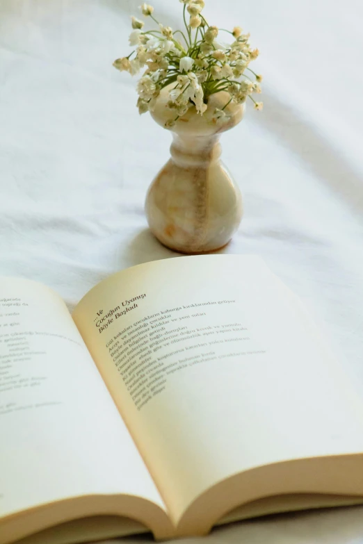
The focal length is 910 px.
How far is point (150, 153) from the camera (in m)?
0.76
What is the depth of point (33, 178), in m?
0.72
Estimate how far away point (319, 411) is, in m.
0.48
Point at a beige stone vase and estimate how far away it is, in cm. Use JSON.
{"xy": [195, 181], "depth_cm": 60.1}
